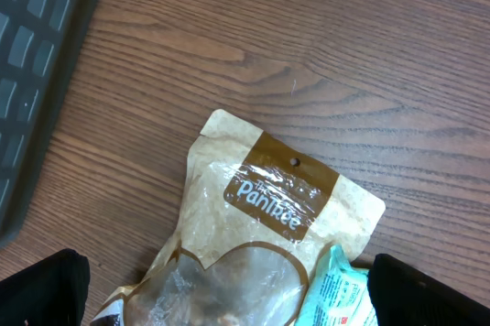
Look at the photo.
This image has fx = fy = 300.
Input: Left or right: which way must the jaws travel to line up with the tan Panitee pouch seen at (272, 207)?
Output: right
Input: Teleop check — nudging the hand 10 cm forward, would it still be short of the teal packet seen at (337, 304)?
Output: no
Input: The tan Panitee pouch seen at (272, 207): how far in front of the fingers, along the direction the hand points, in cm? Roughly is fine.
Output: roughly 11 cm
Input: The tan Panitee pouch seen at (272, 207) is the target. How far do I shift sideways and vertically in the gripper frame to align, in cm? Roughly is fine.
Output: 4 cm right, then 6 cm down
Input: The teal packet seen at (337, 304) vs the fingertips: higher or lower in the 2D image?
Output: lower
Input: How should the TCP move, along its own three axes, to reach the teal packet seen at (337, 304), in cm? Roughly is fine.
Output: 8 cm right, then 11 cm down, then 7 cm forward
